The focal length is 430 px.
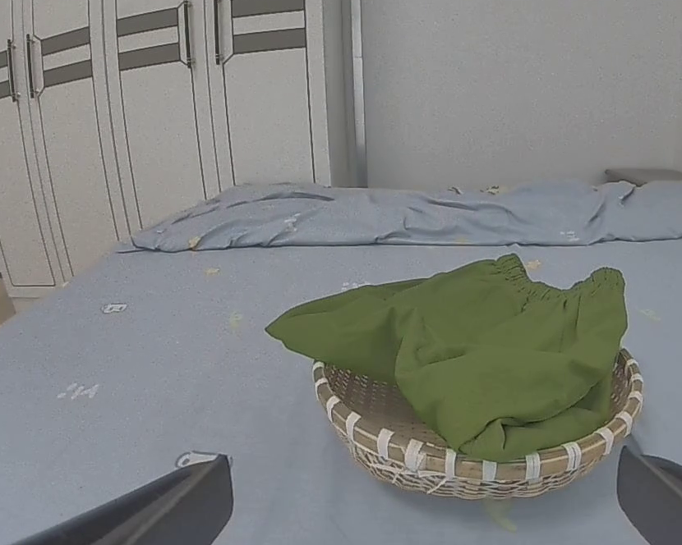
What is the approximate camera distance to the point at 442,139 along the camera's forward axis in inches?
70.58

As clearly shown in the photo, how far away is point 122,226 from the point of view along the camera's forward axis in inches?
62.61

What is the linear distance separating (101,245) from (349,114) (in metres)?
1.159

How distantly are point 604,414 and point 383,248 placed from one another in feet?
2.108

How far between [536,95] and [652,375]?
1.633 m

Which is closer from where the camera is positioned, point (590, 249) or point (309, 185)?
point (590, 249)

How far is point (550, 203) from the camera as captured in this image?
0.928 m

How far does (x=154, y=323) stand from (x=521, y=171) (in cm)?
166.9

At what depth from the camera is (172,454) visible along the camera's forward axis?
378 mm

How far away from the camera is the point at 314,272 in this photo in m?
0.793

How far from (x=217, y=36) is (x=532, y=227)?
3.800ft

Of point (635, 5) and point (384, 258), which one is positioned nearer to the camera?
point (384, 258)

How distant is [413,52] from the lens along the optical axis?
5.489 ft

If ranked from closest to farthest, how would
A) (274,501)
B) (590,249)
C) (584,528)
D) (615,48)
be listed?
(584,528), (274,501), (590,249), (615,48)

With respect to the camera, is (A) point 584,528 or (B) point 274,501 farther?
(B) point 274,501

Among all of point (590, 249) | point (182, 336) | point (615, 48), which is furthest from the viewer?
point (615, 48)

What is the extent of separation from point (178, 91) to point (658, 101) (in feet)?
6.720

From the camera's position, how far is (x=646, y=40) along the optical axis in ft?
4.802

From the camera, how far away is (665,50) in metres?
1.458

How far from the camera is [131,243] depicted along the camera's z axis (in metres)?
1.038

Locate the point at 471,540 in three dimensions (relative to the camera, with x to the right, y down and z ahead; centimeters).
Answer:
(8.4, 19.1, 26.3)

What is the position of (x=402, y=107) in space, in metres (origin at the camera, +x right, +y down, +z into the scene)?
(0.251, -0.723, 1.769)

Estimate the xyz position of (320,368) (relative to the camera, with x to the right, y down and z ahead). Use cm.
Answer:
(-1.8, 7.9, 35.2)
